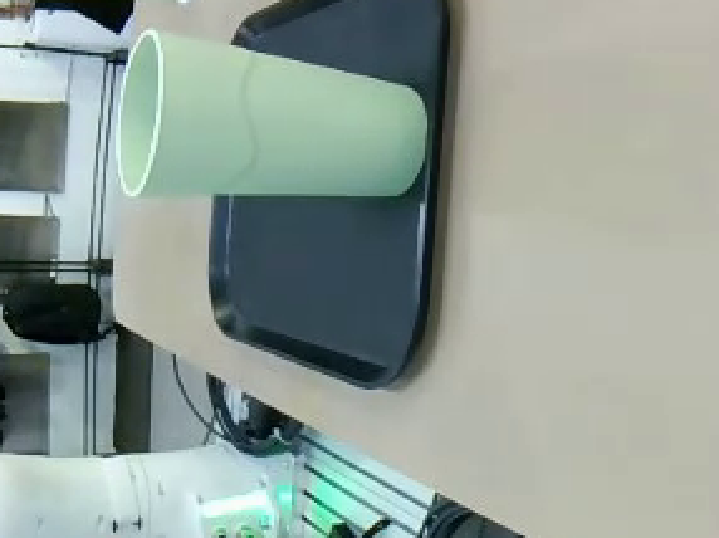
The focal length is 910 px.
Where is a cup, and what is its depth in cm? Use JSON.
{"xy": [219, 119], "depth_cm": 42.2}
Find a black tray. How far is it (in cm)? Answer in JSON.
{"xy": [320, 277], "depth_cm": 61.4}
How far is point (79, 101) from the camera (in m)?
3.915
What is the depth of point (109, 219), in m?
4.124
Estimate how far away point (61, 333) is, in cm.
395.0
